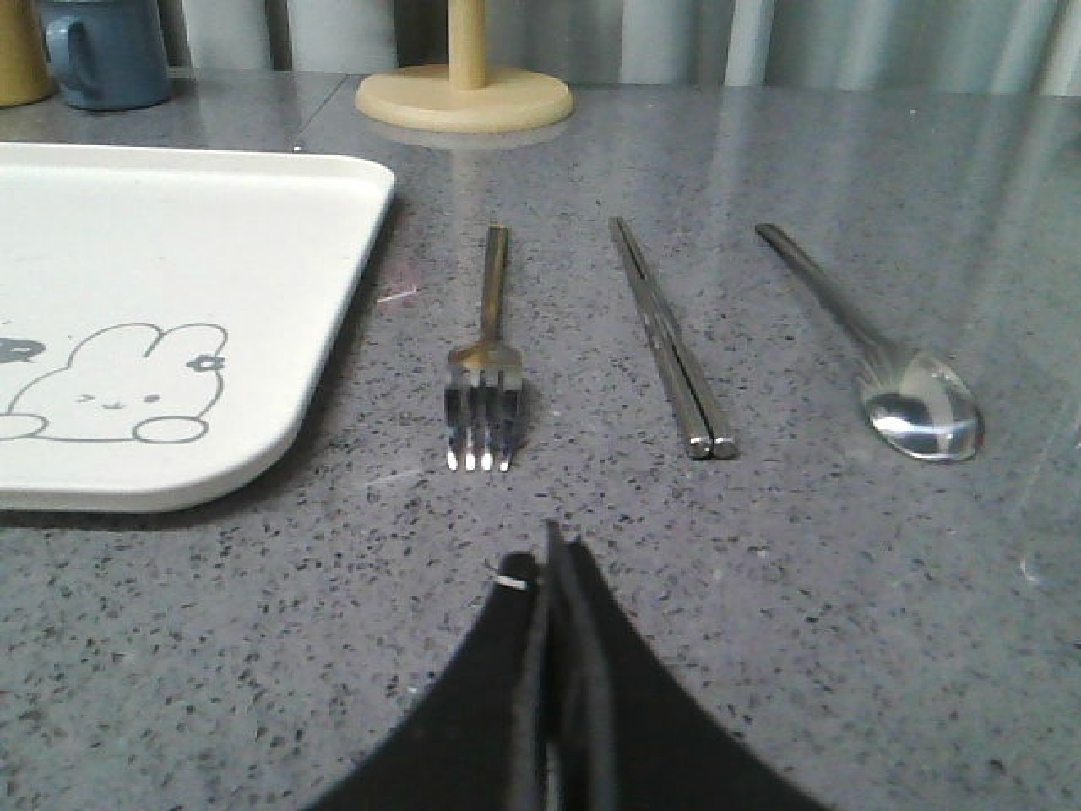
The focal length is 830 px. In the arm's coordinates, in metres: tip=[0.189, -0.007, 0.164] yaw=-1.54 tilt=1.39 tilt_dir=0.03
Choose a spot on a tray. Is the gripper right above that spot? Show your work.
Tray: at (152, 288)
Where the gripper would land: below the image
Gap right in the image ≈ -0.152 m
Gap up in the image ≈ 0.210 m
Image right, in the arm's axes = (cos(yaw), sin(yaw)) = (cos(-1.54), sin(-1.54)) = (0.031, -1.000)
Image up, in the arm's axes = (-sin(yaw), cos(yaw)) = (1.000, 0.031)
Move = gap right * image right + gap up * image up = -0.152 * (0.031, -1.000) + 0.210 * (1.000, 0.031) = (0.205, 0.159) m
Goal = tip + move = (0.189, -0.007) + (0.205, 0.159) = (0.394, 0.152) m
Distance to move = sqrt(0.205^2 + 0.159^2) = 0.259 m
Lined up (within 0.02 m)? 0.259 >= 0.02, so no
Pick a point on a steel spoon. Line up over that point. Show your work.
Steel spoon: at (879, 355)
Where the gripper would land: below the image
Gap right in the image ≈ 0.117 m
Gap up in the image ≈ 0.177 m
Image right, in the arm's axes = (cos(yaw), sin(yaw)) = (cos(-1.54), sin(-1.54)) = (0.031, -1.000)
Image up, in the arm's axes = (-sin(yaw), cos(yaw)) = (1.000, 0.031)
Move = gap right * image right + gap up * image up = 0.117 * (0.031, -1.000) + 0.177 * (1.000, 0.031) = (0.181, -0.112) m
Goal = tip + move = (0.189, -0.007) + (0.181, -0.112) = (0.370, -0.119) m
Distance to move = sqrt(0.181^2 + (-0.112)^2) = 0.213 m
Already lined up (within 0.02 m)? 0.213 >= 0.02, so no
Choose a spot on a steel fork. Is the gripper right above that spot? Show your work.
Steel fork: at (487, 364)
Where the gripper would land: below the image
Gap right in the image ≈ -0.020 m
Gap up in the image ≈ 0.151 m
Image right, in the arm's axes = (cos(yaw), sin(yaw)) = (cos(-1.54), sin(-1.54)) = (0.031, -1.000)
Image up, in the arm's axes = (-sin(yaw), cos(yaw)) = (1.000, 0.031)
Move = gap right * image right + gap up * image up = -0.020 * (0.031, -1.000) + 0.151 * (1.000, 0.031) = (0.150, 0.025) m
Goal = tip + move = (0.189, -0.007) + (0.150, 0.025) = (0.339, 0.018) m
Distance to move = sqrt(0.150^2 + 0.025^2) = 0.152 m
Lined up (within 0.02 m)? 0.152 >= 0.02, so no
